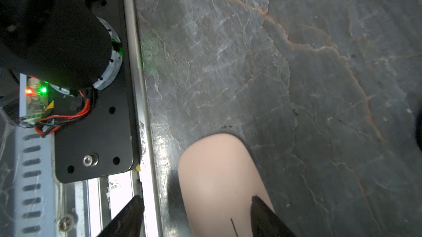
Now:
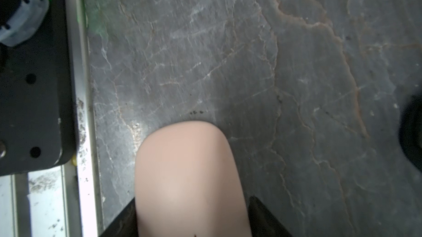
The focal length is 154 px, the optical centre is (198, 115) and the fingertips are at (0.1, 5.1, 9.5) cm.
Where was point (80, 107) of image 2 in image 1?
[142, 127]
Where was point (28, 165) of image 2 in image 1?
[112, 170]
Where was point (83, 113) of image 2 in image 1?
[143, 132]
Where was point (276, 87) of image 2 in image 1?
[291, 102]
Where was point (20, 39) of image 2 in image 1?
[106, 85]
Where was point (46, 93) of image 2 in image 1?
[121, 119]
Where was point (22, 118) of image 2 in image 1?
[108, 137]
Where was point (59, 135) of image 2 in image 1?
[131, 148]
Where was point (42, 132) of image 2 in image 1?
[120, 146]
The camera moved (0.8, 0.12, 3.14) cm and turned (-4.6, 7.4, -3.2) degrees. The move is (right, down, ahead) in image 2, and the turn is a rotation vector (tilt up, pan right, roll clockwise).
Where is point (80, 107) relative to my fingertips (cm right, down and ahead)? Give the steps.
Same point in image 1: (142, 127)
Lens distortion: small
Corrected for the turn = (142, 127) rotated by (4.6, -7.4, 3.2) degrees = (118, 111)
Parallax in x = 118 − 80 = 38 px
Pixels from centre = 118 − 198 = -80 px
Depth = (focal length × move right − pixels from centre × move ahead) / parallax = (154 × 0.8 − (-80) × 3.14) / 38 = (123.2 − (-251.2)) / 38 = 374.4 / 38 = 9.9 cm
Right of the camera = (x − centre x) × depth / focal length = (80 − 198) × 9.9 / 154 = -7.6 cm
Down from the camera = (y − centre y) × depth / focal length = (107 − 115) × 9.9 / 154 = -0.5 cm
From the fingertips = (right, down, depth) − fingertips = (-7.6, -0.5, 9.9) − (0.1, 5.1, 9.5) = (-7.7, -5.6, 0.4) cm
Between the fingers? no
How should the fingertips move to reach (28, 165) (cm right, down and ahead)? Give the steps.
Same point in image 1: (112, 170)
Lens distortion: small
Corrected for the turn = (112, 170) rotated by (4.6, -7.4, 3.2) degrees = (83, 155)
Parallax in x = 83 − 28 = 55 px
Pixels from centre = 83 − 198 = -115 px
Depth = (focal length × move right − pixels from centre × move ahead) / parallax = (154 × 0.8 − (-115) × 3.14) / 55 = (123.2 − (-361.1)) / 55 = 484.3 / 55 = 8.8 cm
Right of the camera ≈ -9.7 cm
Down from the camera ≈ 2.7 cm
From the fingertips = (right, down, depth) − fingertips = (-9.7, 2.7, 8.8) − (0.1, 5.1, 9.5) = (-9.8, -2.4, -0.7) cm
Between the fingers? no
